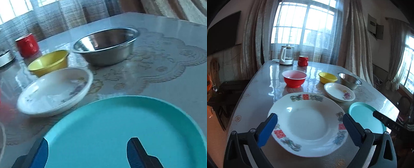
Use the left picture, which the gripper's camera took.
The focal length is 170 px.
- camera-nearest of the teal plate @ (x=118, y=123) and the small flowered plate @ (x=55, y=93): The teal plate.
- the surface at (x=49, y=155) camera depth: 19 cm.
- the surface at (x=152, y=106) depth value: 23 cm.
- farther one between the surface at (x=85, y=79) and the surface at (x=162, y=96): The surface at (x=85, y=79).
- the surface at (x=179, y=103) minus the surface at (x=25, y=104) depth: -6 cm.
